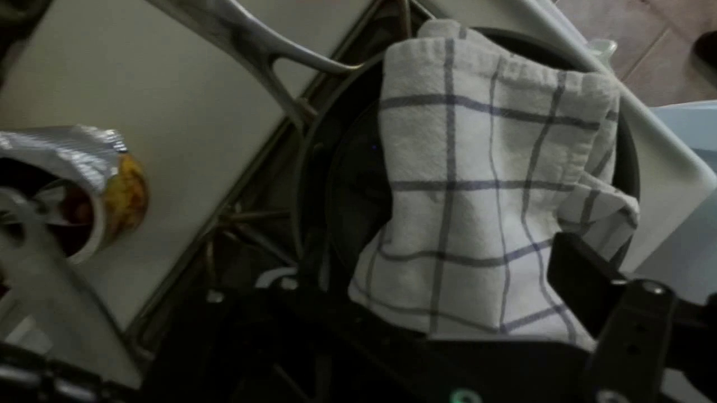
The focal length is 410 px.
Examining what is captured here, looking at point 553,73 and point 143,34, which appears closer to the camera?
point 553,73

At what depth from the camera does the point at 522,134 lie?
0.218m

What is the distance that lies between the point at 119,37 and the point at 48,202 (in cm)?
12.4

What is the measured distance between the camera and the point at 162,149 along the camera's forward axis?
313 millimetres

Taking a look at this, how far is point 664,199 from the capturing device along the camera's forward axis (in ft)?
1.077

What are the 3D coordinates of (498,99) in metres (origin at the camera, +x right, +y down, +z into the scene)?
(0.070, -0.053, 0.208)

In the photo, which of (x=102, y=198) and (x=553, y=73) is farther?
(x=102, y=198)

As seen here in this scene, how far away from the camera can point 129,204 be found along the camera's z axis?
28.2 cm

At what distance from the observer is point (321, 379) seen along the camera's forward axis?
0.098m

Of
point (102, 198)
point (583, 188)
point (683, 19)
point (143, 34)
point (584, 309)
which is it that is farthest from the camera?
point (683, 19)

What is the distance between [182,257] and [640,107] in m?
0.378

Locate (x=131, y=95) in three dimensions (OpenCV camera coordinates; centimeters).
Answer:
(-16.9, -7.9, 30.3)

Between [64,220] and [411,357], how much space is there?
0.290m

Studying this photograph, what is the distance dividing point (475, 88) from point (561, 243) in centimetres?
8.7

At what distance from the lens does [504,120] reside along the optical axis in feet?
0.698

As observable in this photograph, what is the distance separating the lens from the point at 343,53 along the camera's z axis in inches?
11.83

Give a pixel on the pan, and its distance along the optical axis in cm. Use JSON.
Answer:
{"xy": [356, 190], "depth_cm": 27.5}

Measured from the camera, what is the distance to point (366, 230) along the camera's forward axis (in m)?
0.283
